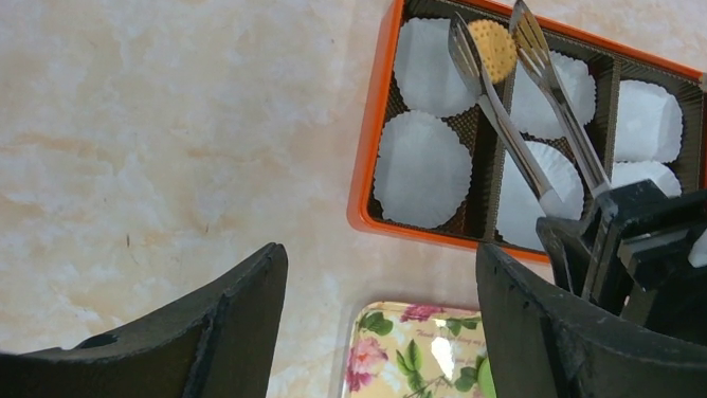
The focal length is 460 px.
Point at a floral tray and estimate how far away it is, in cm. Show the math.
Pixel: (417, 343)
Endpoints: (345, 375), (476, 375)
Span in the image = 476 − 345 = 131 px
Real span ≈ 11.2 cm
Distance from the camera = focal length × real span / span in the image = 460 × 11.2 / 131 = 39.3 cm
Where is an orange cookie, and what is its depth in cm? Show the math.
Pixel: (495, 43)
Endpoints: (485, 20), (507, 76)
Span in the image = √((507 − 485)² + (76 − 20)²) = 60 px
Real span ≈ 4.6 cm
Distance from the camera = focal length × real span / span in the image = 460 × 4.6 / 60 = 35.3 cm
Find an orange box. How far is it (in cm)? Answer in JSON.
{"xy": [632, 62], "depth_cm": 41.7}
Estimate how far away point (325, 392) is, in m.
0.359
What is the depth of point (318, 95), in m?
0.388
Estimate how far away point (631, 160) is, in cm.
45.3
